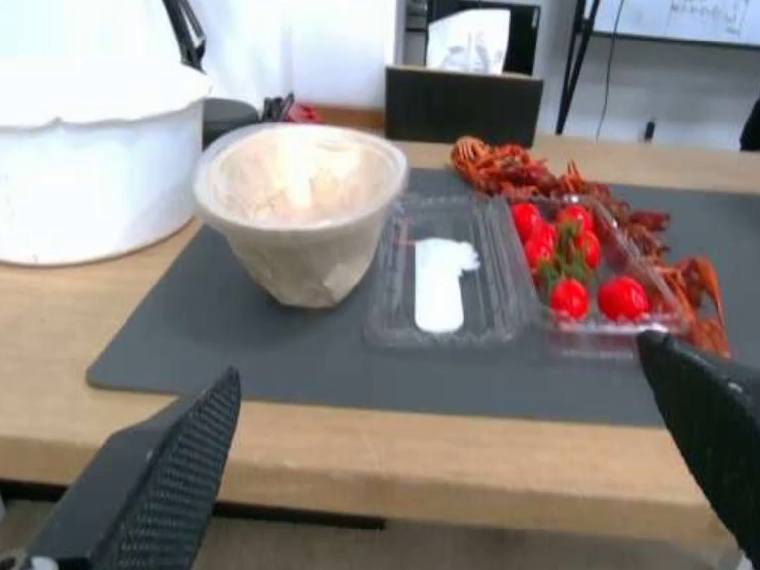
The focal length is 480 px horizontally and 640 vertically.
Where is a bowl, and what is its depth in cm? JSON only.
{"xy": [298, 198], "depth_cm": 41.6}
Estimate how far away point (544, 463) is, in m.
0.246
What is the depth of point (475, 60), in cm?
72.6
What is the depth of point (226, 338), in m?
0.312
